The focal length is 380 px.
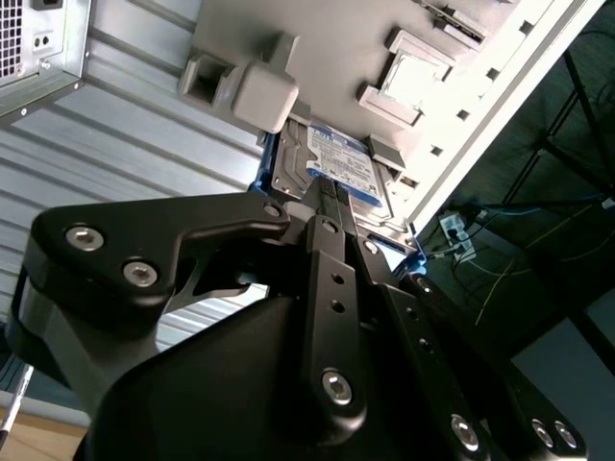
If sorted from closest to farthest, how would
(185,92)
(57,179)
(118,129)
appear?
(185,92) → (118,129) → (57,179)

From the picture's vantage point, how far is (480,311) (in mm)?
1639

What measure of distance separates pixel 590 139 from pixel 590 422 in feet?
3.432

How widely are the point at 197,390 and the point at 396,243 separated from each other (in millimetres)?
191

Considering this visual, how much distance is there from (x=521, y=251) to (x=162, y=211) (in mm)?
1578

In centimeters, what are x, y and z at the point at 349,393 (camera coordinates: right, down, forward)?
(0.7, 2.8, 6.5)

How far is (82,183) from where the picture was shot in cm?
39.0

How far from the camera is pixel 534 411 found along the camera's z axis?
0.084 meters

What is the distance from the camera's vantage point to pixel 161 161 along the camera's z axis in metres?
0.375

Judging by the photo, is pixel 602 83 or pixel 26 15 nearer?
pixel 26 15

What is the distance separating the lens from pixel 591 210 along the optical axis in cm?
133.8

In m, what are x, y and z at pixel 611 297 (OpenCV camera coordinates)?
(1.241, 0.279, 1.528)

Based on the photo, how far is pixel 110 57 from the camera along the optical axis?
0.321 m

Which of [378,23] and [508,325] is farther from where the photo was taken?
[508,325]

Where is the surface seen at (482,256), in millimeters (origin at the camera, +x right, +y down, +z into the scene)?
(685, 110, 1468)

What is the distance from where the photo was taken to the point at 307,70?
32.0 centimetres

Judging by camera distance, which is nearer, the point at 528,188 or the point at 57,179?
the point at 57,179

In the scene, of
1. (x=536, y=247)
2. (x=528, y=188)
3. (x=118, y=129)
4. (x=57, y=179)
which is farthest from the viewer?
(x=536, y=247)

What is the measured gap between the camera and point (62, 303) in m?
0.068

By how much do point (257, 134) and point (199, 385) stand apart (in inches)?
12.57

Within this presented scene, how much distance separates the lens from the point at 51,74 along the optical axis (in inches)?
11.83

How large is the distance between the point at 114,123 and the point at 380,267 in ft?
1.076

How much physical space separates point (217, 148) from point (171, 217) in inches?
11.54
